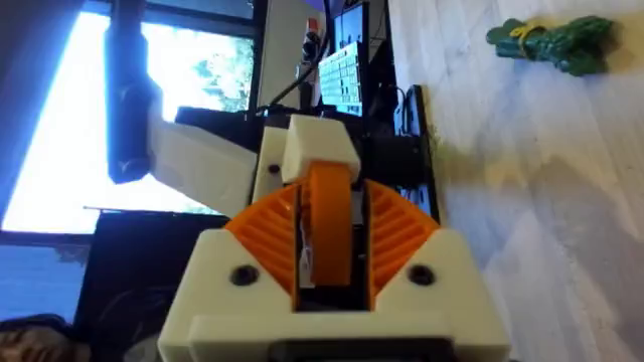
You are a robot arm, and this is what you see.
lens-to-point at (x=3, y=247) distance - 1.82 meters
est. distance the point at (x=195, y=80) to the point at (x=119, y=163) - 2.61 meters
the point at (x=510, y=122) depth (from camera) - 0.30 meters
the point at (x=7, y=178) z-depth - 1.93 meters
